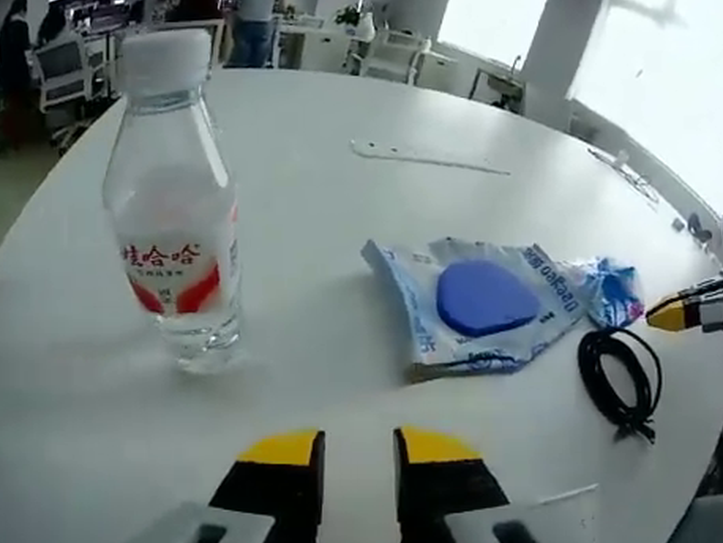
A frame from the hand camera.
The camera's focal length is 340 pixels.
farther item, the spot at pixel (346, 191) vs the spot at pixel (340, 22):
The spot at pixel (340, 22)
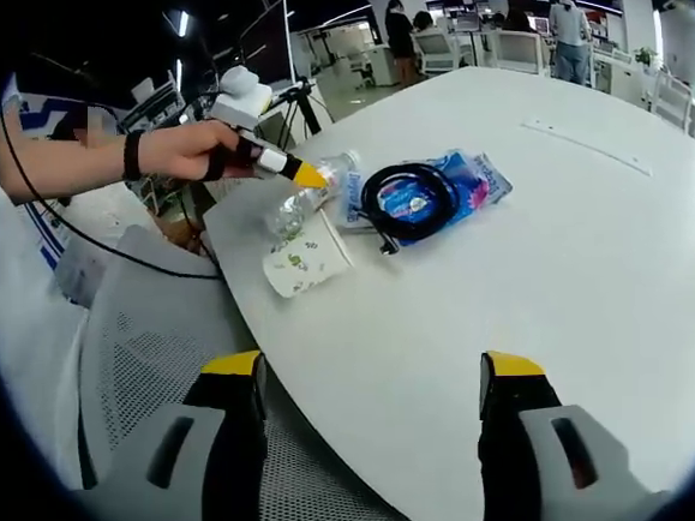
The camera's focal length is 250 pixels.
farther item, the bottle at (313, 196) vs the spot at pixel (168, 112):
The spot at pixel (168, 112)
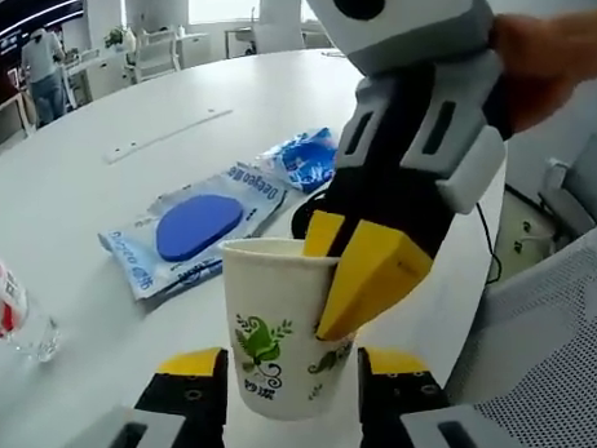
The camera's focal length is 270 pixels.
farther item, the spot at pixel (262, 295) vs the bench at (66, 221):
The bench at (66, 221)
